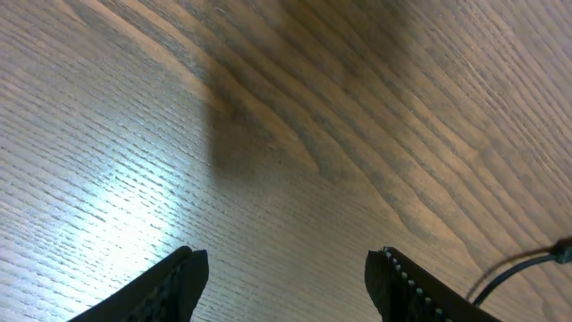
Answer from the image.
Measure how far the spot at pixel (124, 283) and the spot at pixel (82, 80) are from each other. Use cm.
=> I get 10.8 cm.
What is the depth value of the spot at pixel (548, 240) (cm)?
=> The camera is 22.9 cm from the spot at pixel (548, 240).
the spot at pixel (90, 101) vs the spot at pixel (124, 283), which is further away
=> Looks like the spot at pixel (124, 283).
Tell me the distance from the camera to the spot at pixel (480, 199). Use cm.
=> The spot at pixel (480, 199) sits about 20.4 cm away.
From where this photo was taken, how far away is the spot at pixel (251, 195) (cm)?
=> 16.5 cm, roughly.
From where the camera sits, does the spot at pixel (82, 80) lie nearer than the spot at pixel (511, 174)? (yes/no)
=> yes
